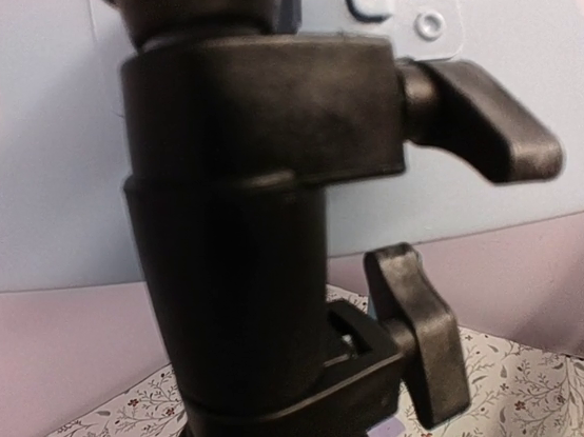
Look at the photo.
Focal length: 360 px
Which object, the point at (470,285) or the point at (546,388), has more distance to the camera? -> My answer is the point at (470,285).
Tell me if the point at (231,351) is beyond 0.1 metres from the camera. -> no
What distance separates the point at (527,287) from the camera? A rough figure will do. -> About 0.56 metres from the camera.
